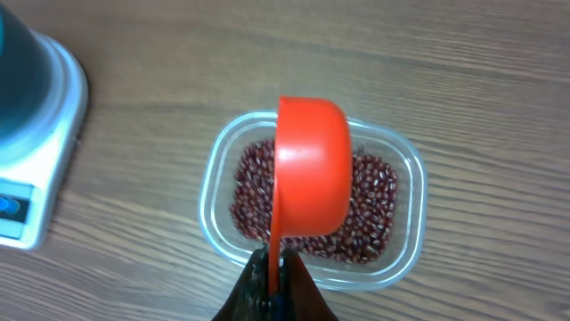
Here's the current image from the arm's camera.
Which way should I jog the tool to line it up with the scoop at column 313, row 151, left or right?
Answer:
Right.
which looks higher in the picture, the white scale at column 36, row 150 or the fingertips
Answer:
The white scale at column 36, row 150.
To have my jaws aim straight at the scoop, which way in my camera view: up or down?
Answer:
Up.
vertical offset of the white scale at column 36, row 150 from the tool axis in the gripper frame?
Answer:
1.7 inches down.
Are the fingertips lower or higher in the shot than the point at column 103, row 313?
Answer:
Higher.
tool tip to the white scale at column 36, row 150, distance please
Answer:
About 12.7 inches.
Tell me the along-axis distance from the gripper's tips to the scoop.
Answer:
About 0.8 inches.
